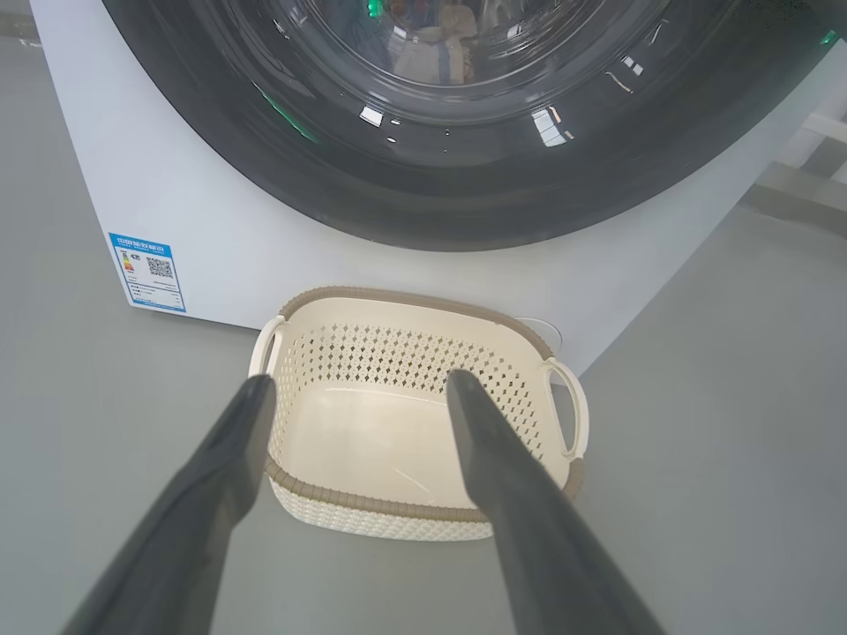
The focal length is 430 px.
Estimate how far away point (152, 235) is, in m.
0.434
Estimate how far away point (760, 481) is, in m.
0.520
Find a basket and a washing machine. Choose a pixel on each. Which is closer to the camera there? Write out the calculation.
Basket: pixel (359, 347), depth ≈ 48.8 cm
Washing machine: pixel (489, 153), depth ≈ 31.7 cm
Comparison: 31.7 < 48.8
Closer: washing machine
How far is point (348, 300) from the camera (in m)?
0.445
